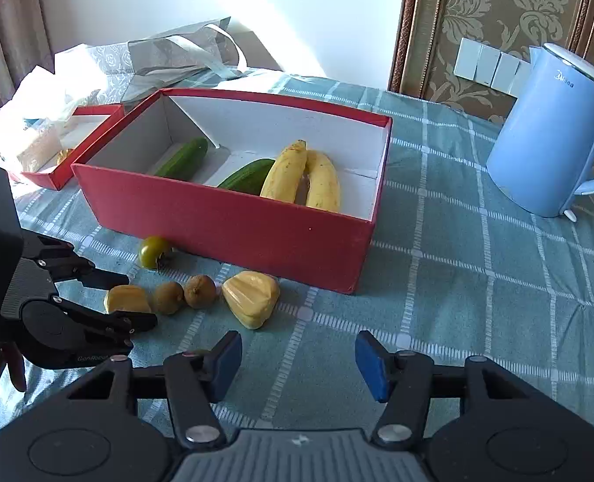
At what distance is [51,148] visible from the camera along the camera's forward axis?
440 millimetres

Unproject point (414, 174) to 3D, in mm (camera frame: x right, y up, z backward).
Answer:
(157, 91, -417)

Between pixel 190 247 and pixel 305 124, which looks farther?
pixel 305 124

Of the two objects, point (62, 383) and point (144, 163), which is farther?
point (144, 163)

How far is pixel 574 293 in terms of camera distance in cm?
29.5

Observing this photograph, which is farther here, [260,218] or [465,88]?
[465,88]

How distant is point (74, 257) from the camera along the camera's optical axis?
23.3 centimetres

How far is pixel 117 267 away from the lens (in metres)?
0.310

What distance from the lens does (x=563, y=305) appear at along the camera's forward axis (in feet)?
0.936

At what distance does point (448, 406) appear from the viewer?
21.9 centimetres

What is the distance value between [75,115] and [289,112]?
472 millimetres

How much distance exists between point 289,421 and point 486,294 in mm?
233

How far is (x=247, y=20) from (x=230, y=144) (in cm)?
51.5

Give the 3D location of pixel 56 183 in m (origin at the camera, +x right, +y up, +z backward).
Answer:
(-0.354, 0.091, -0.382)

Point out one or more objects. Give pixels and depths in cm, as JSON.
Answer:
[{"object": "red box", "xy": [232, 227], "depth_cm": 26.9}, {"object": "pale blue kettle", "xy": [552, 143], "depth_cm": 31.8}]

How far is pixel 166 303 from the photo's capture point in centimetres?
26.9

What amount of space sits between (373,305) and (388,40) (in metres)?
0.645

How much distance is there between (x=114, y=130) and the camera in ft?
1.078
